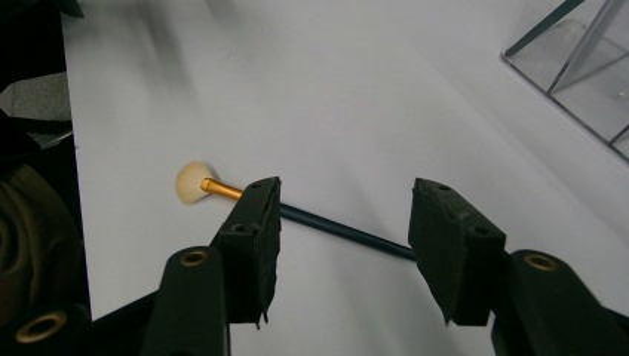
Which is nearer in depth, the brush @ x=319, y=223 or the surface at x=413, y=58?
brush @ x=319, y=223
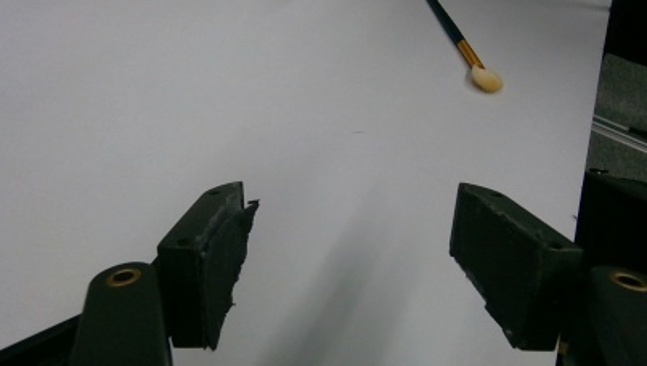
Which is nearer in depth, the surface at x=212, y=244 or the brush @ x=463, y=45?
surface at x=212, y=244
